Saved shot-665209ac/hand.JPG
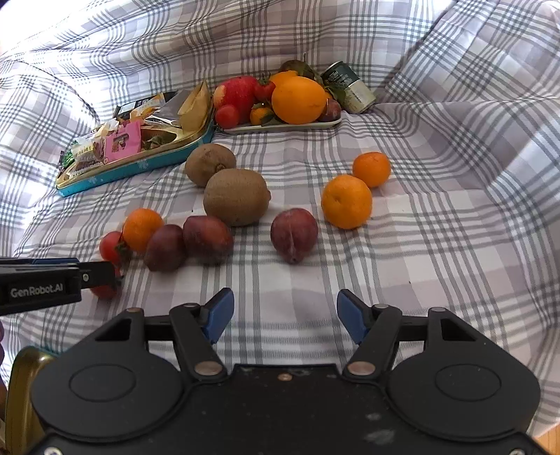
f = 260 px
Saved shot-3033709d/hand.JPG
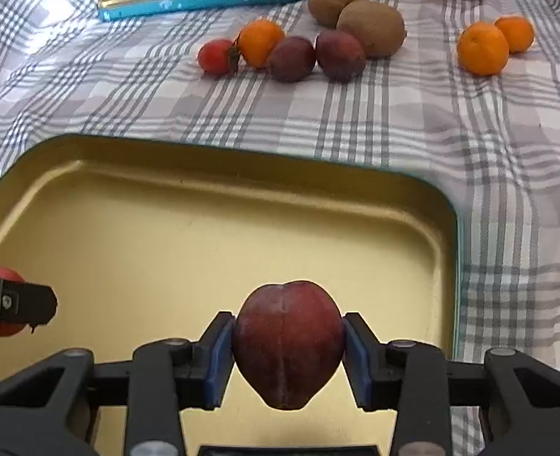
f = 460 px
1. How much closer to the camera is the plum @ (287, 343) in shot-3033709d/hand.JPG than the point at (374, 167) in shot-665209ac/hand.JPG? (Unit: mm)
118 mm
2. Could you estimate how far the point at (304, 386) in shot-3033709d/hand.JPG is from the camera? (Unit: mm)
123 mm
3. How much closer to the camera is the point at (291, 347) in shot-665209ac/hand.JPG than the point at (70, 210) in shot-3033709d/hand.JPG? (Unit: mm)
146 mm
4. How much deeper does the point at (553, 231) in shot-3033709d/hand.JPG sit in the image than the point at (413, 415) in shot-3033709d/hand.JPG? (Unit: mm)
170 mm
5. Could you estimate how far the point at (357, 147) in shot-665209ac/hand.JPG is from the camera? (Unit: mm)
311 mm
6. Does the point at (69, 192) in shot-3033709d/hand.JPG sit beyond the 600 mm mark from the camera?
no
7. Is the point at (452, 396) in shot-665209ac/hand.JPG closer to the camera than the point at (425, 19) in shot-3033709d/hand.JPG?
yes
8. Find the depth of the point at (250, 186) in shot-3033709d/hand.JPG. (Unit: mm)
301 mm
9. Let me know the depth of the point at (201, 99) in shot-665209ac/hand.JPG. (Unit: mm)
348 mm
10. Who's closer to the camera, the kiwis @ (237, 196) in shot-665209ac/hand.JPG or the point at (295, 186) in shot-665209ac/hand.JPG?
the kiwis @ (237, 196) in shot-665209ac/hand.JPG
